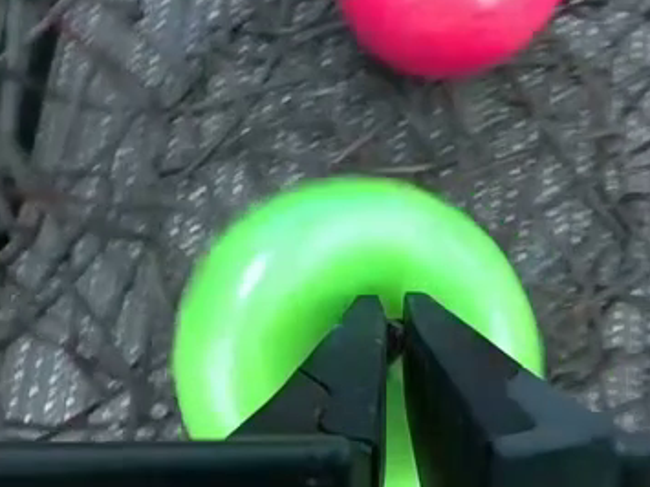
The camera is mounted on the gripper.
**Question:** The green apple at column 290, row 297 nearer to the lens than point column 213, row 15? (Y/N)
**Answer:** Y

**Question:** Point column 392, row 32 is further than point column 447, row 284 by how much?
**Answer:** The gap is 8.5 cm.

**Question:** In terms of distance to the camera, which is greater: point column 617, row 211 or point column 251, row 361?
**Answer:** Point column 617, row 211, it's more distant.

**Question:** What's the distance to point column 222, row 376 from the camera position?
**Answer:** Close to 10.6 cm.

